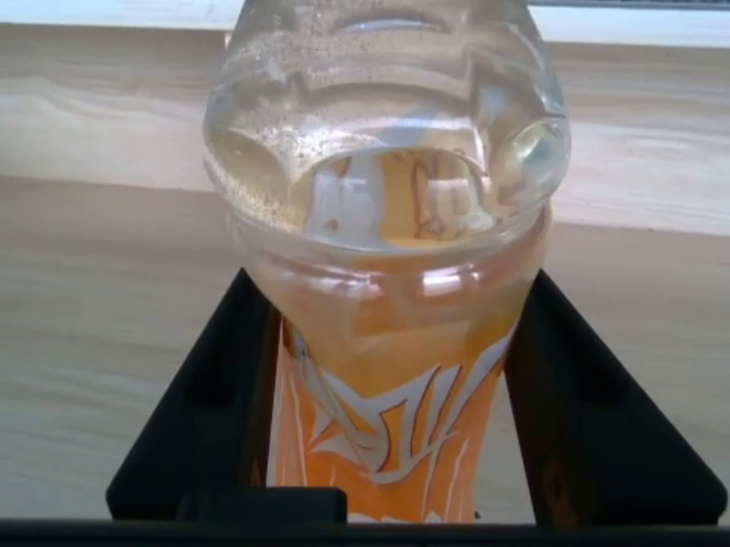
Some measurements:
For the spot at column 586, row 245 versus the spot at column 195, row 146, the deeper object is the spot at column 195, row 146.
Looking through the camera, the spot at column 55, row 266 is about 35.7 cm away.
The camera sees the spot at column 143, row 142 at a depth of 49.6 cm.
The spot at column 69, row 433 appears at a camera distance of 23.3 cm.
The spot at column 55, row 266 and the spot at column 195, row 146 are 18.9 cm apart.
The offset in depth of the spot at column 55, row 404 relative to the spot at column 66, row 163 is -27.5 cm.
